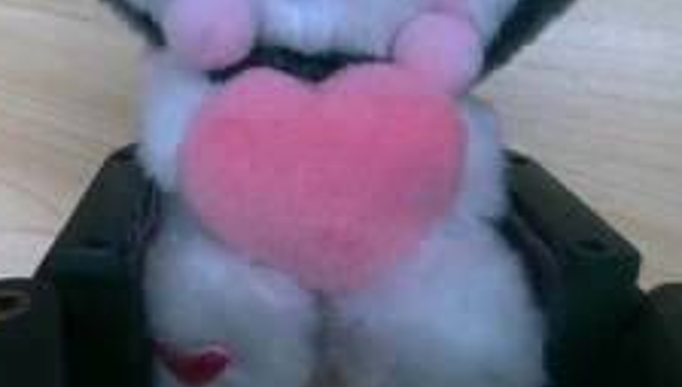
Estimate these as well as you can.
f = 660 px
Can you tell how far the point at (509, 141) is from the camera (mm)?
Approximately 166 millimeters
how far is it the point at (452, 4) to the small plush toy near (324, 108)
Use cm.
Approximately 1.8 centimeters
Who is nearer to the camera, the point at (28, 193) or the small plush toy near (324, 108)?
The small plush toy near (324, 108)
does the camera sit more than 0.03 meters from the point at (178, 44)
Yes
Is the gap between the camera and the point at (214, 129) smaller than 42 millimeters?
No
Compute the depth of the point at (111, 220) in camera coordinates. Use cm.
Approximately 7.8 centimeters
